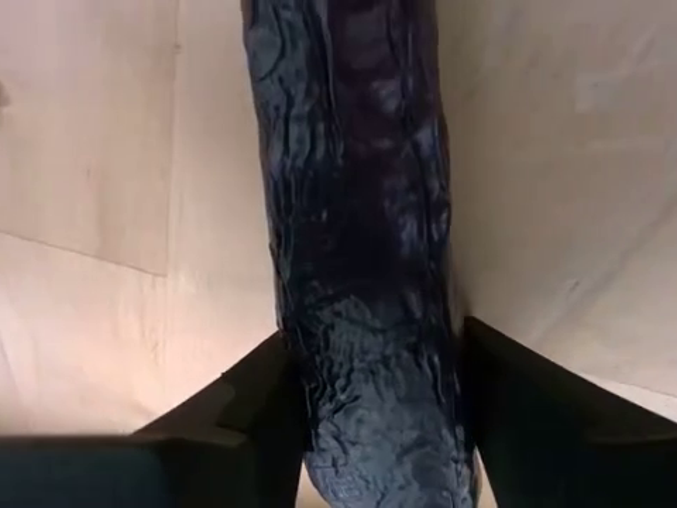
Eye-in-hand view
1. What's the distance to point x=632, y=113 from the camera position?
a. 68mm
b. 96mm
a. 68mm
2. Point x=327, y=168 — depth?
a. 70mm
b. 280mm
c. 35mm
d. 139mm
a. 70mm
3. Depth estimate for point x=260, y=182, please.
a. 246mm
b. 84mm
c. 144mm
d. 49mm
b. 84mm
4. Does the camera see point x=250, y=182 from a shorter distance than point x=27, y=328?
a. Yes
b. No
a. Yes
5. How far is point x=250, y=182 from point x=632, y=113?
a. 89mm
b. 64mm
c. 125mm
b. 64mm
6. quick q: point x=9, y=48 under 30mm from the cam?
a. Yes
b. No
b. No
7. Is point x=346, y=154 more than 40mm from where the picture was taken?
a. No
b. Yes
b. Yes
